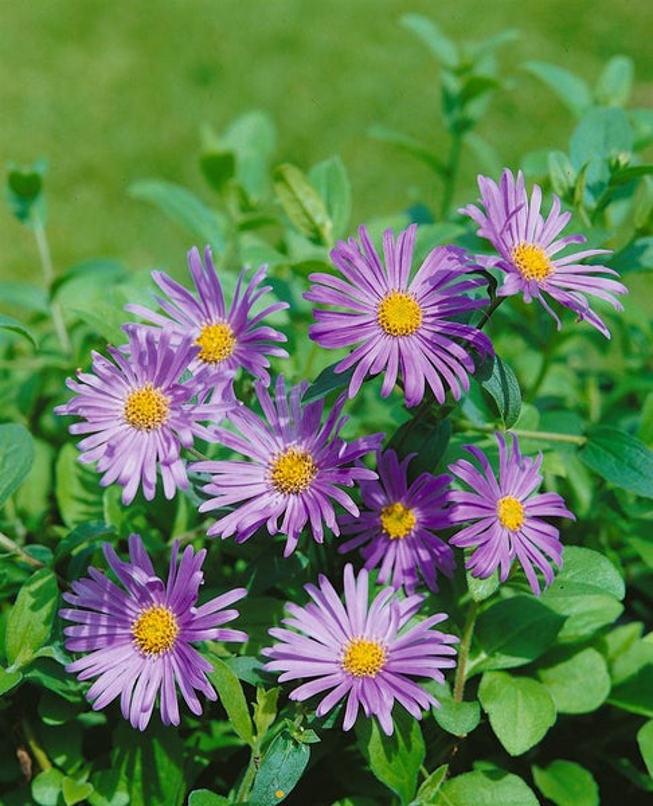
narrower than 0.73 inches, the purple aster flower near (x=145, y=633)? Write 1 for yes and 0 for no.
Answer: 0
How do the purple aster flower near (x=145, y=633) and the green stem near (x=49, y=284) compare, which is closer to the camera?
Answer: the purple aster flower
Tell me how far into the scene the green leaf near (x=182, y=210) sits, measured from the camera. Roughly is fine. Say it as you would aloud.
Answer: twenty-one inches
